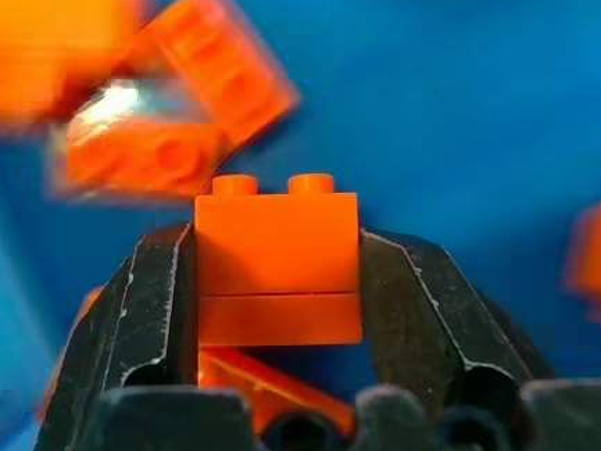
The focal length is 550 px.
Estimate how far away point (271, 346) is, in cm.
10.7
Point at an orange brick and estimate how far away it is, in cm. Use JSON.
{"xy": [279, 260], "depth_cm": 10.6}
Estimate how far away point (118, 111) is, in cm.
11.7
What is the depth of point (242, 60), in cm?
11.5
